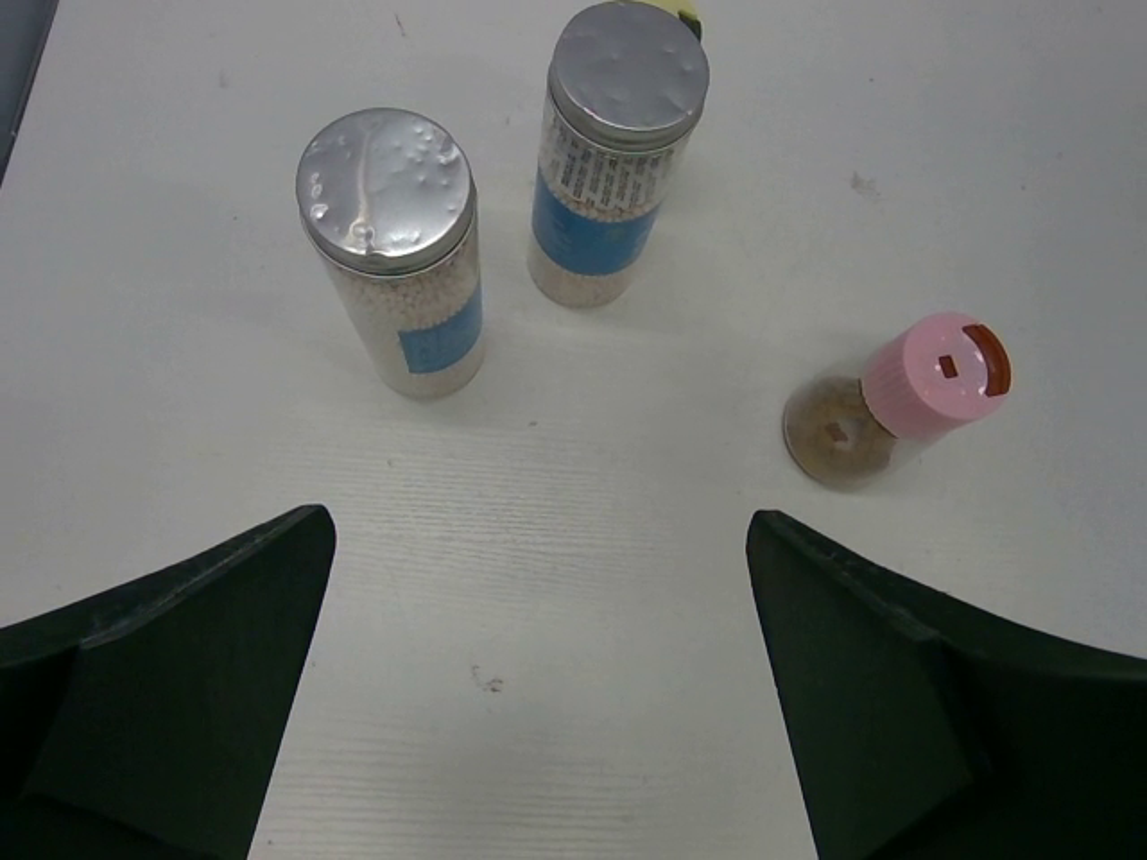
Estimate the physical length of the pink-capped bottle located at (x=941, y=377) from the picture. (in centimetres)
Answer: 11.2 cm
Does the pink-capped bottle located at (x=941, y=377) measure less than 8 cm from side to side?
Answer: Yep
distance camera the silver-lidded blue-label bottle located at (x=628, y=88)
(in centimetres)
Answer: 24.3 cm
